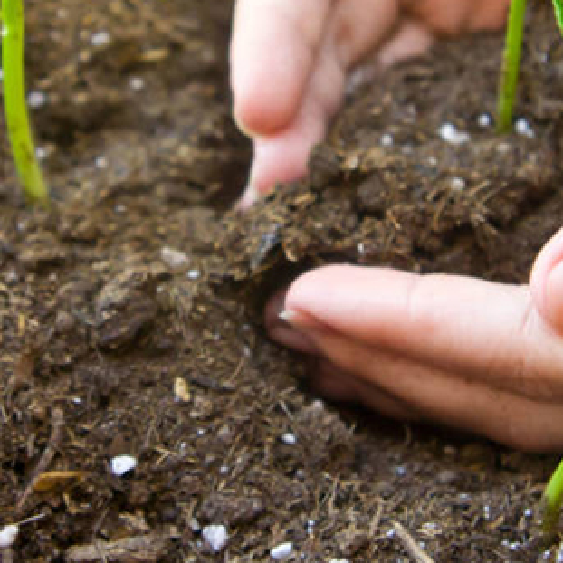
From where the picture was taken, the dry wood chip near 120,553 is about 29.4 centimeters away.
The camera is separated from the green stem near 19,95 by 32.7 centimeters.
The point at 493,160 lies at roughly 33.7 centimeters from the camera.
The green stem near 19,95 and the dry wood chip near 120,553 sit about 8.6 centimeters from each other.
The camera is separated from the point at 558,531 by 29.7 centimeters.
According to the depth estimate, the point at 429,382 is 32.5 centimeters from the camera.
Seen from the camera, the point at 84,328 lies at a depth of 31.6 centimeters.
